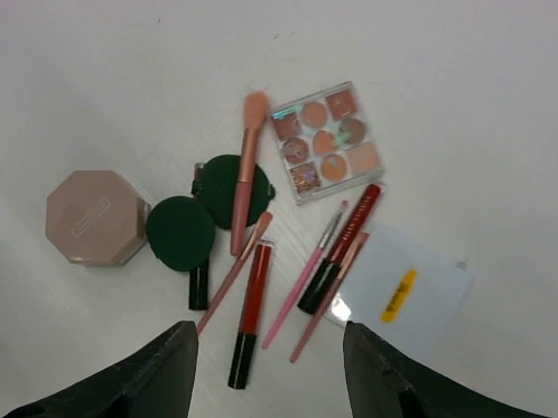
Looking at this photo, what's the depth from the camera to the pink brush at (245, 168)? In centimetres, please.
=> 30.2
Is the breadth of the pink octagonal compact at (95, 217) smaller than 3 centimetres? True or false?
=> False
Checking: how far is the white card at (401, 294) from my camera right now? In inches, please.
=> 11.7
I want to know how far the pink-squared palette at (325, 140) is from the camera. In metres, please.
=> 0.310
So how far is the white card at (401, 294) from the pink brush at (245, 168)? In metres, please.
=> 0.135
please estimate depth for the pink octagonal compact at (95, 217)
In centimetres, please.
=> 29.2
